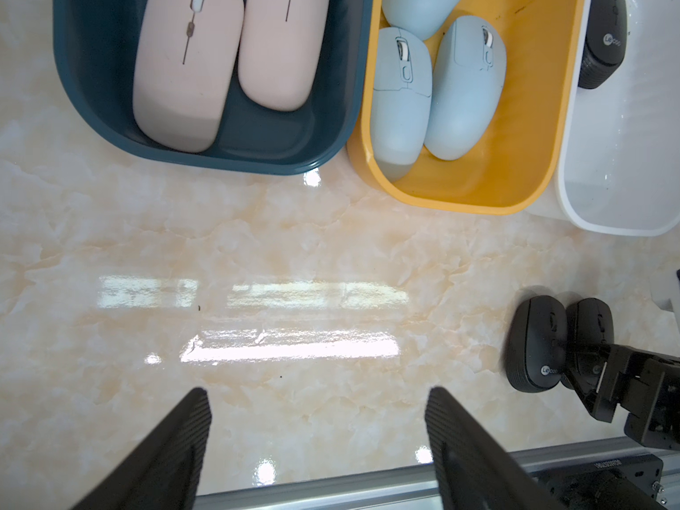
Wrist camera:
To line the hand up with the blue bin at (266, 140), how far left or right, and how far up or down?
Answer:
4.3cm left; 4.5cm up
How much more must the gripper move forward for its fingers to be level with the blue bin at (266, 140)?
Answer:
about 18.2cm
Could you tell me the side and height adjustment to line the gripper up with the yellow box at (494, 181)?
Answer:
15.7cm right; 0.9cm up
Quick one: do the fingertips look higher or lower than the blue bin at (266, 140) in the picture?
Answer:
lower
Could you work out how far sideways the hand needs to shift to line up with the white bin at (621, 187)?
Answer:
32.0cm right
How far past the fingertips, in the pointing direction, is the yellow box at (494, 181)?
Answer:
about 20.0cm
